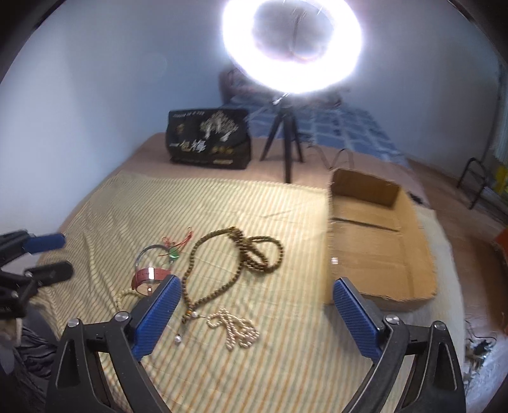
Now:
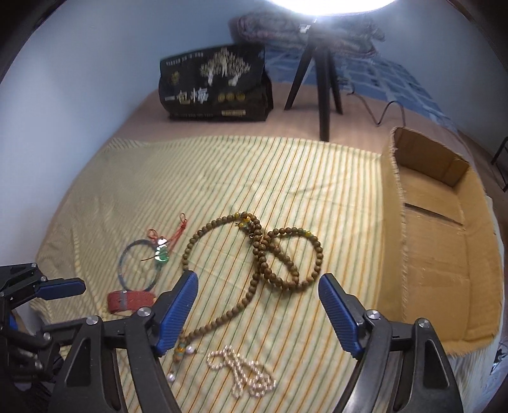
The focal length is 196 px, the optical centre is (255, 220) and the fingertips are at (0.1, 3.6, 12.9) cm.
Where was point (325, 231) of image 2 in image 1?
[285, 238]
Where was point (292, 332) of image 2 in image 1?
[266, 298]
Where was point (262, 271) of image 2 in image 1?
[244, 261]
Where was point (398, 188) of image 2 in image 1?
[330, 210]
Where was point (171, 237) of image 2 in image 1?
[181, 242]
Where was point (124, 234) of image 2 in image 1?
[140, 241]
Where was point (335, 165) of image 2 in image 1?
[294, 198]
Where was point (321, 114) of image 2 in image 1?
[286, 163]
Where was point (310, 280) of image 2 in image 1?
[276, 265]
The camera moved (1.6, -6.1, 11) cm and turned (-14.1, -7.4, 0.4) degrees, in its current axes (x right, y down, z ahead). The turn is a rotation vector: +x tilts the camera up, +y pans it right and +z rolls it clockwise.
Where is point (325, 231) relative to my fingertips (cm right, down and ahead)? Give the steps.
In image 1: (285, 238)
Lens distortion: small
Without the rotation = (285, 238) rotated by (14.1, 7.4, -0.4) degrees = (312, 189)
Disparity in y = 189 - 231 = -42 px
Pixels from centre = 189 - 220 = -31 px
Depth = (focal length * move down - pixels from centre * move ahead) / disparity = (196 * (-6.1) - (-31) * 11) / (-42) = (-1195.6 - (-341)) / (-42) = -854.6 / (-42) = 20.3 cm
Right of the camera ≈ 7.5 cm
Down from the camera ≈ 1.2 cm
Offset = (right, down, depth) - fingertips = (7.5, 1.2, 20.3) - (0.1, 3.6, 12.9) = (7.4, -2.4, 7.4) cm
Between the fingers? no
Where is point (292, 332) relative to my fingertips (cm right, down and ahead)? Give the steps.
In image 1: (266, 298)
Lens distortion: too large to triangulate
Depth ≈ 15.5 cm
Right of the camera ≈ 3.4 cm
Down from the camera ≈ 10.2 cm
Offset = (right, down, depth) - fingertips = (3.4, 10.2, 15.5) - (0.1, 3.6, 12.9) = (3.3, 6.6, 2.6) cm
Between the fingers? no
